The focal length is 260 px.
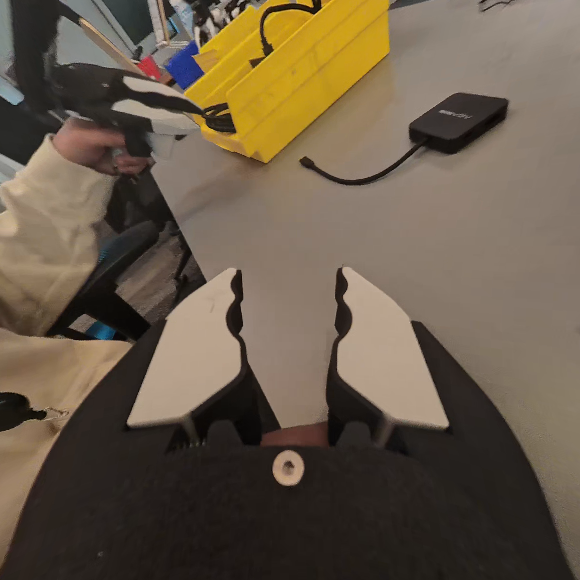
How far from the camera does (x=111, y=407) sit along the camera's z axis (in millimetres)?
64

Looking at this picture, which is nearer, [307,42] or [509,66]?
[509,66]

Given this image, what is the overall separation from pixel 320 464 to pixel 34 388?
1.039 feet

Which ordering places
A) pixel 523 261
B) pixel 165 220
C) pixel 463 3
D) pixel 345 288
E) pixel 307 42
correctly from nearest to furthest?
pixel 345 288 → pixel 523 261 → pixel 307 42 → pixel 463 3 → pixel 165 220

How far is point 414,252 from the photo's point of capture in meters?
0.20

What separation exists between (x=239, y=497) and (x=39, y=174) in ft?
1.48

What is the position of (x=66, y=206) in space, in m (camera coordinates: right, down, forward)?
(-0.300, -0.113, 0.349)

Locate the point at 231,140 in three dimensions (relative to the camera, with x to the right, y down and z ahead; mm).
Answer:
(-85, -219, 376)

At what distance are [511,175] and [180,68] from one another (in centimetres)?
163.2

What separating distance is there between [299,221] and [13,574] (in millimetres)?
276

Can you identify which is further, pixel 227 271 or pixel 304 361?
pixel 304 361

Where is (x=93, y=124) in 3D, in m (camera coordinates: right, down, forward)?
(-0.232, -0.197, 0.307)

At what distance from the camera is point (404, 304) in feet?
0.59

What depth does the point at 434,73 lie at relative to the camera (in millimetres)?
317

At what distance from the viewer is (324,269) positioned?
23.1 cm

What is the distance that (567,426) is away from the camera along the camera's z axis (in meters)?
0.12

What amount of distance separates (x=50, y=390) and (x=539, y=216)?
0.43m

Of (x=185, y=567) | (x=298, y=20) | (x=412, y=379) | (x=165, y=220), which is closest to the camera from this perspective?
(x=185, y=567)

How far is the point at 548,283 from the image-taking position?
14.8cm

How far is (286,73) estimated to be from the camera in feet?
1.09

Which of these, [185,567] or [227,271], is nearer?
[185,567]

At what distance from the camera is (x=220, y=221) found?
36.5 cm

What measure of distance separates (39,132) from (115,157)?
118.0 cm
